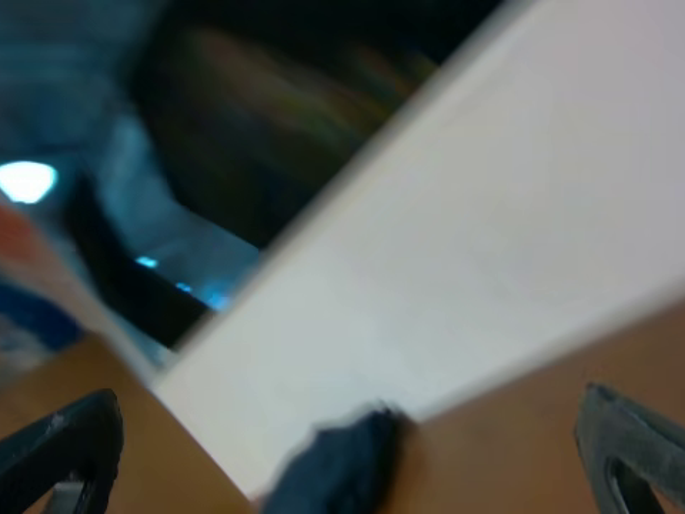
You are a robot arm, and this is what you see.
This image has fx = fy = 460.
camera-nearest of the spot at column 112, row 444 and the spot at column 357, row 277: spot at column 112, row 444
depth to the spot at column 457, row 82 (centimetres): 55.6
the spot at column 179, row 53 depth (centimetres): 103.3
